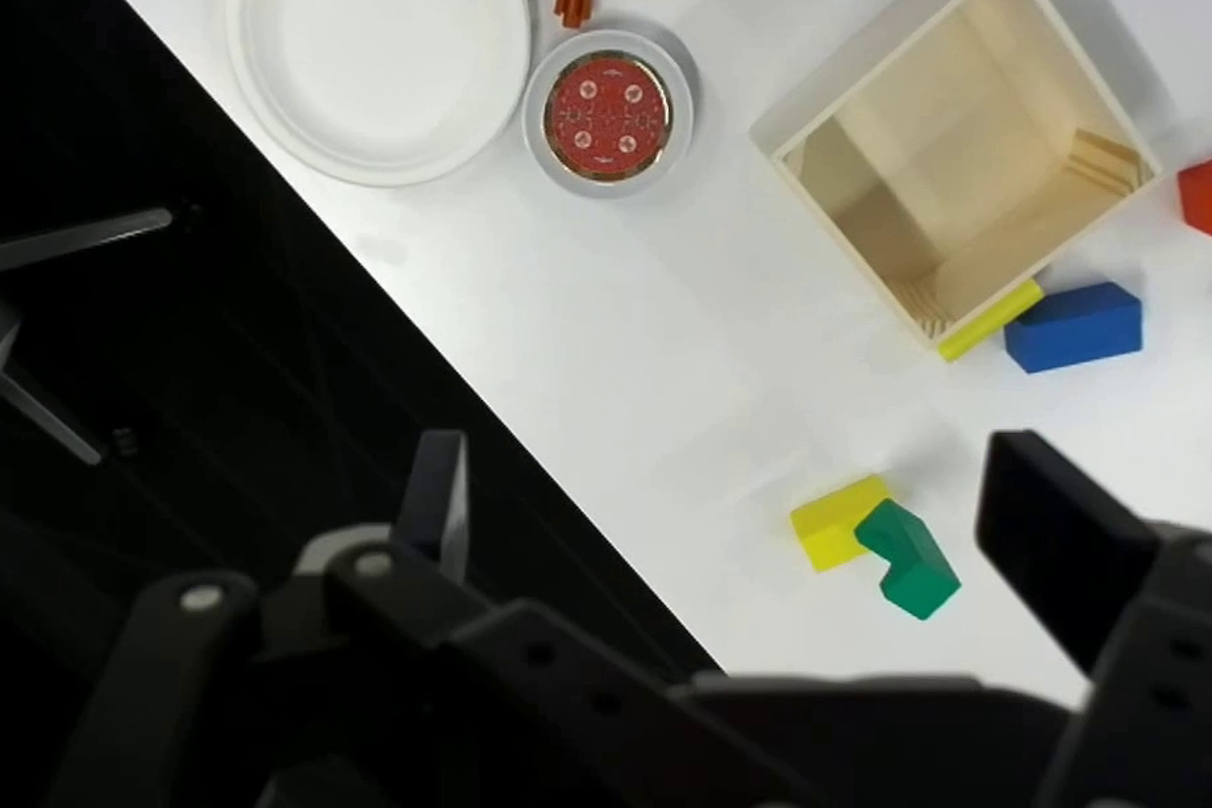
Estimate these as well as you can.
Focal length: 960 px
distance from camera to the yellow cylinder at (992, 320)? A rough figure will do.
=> Estimated at 20 inches.
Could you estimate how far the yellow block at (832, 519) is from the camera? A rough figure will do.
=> That's 22 inches.
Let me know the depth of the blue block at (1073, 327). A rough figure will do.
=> About 20 inches from the camera.
